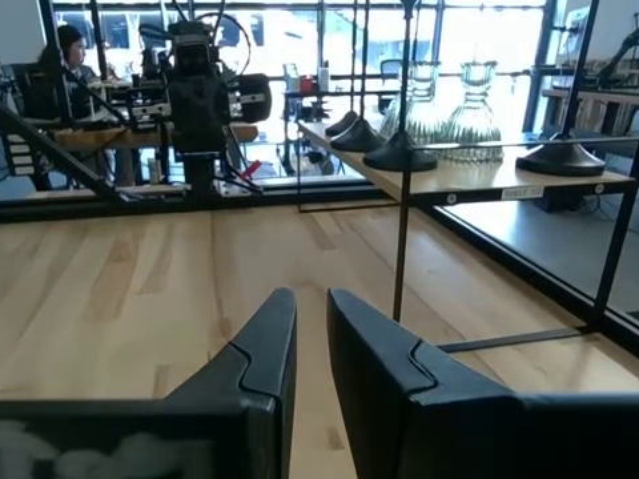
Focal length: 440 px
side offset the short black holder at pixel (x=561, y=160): 23.1 cm to the right
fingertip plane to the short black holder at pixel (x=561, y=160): 27.2 cm
